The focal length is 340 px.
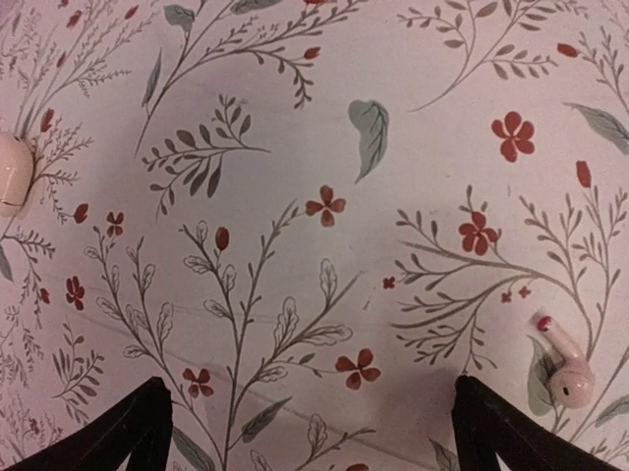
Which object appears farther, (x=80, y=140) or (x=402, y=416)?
(x=80, y=140)

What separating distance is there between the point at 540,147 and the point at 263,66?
103 millimetres

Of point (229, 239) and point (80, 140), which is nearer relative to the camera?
point (229, 239)

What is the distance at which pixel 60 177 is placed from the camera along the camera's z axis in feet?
0.46

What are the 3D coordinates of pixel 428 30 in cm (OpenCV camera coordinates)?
(4.3, -7.3, 10.2)

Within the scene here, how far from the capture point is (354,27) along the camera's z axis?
0.11 metres

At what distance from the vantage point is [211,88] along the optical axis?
12.0 cm

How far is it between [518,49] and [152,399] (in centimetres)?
16.8

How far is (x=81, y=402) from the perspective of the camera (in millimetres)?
134

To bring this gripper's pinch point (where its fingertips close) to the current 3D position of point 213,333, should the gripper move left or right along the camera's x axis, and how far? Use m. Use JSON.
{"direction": "left", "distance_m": 0.036}

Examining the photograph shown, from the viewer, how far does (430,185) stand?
100mm

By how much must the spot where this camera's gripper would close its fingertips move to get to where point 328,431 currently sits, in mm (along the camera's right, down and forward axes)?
(6, 19, 10)

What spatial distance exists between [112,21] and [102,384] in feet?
0.63

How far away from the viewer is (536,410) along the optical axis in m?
0.09

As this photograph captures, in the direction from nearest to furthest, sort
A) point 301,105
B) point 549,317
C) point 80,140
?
point 549,317 < point 301,105 < point 80,140

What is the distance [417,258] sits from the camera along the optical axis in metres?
0.10

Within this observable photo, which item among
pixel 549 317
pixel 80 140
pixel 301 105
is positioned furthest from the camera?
pixel 80 140

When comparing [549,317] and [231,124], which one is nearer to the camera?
[549,317]

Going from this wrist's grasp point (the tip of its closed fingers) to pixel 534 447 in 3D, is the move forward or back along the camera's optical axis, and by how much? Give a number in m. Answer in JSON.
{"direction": "back", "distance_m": 0.042}

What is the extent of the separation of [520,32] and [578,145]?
4.7cm

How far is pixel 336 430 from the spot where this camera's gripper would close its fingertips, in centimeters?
2.2

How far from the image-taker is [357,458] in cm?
10.1

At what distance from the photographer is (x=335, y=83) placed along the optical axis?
109 mm

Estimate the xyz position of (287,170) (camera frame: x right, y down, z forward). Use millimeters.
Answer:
(-8, -20, 111)

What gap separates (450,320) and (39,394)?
0.760 feet

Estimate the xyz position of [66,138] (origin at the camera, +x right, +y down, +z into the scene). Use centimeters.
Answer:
(-13.1, -4.9, 14.2)

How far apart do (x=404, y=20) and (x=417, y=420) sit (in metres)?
0.14
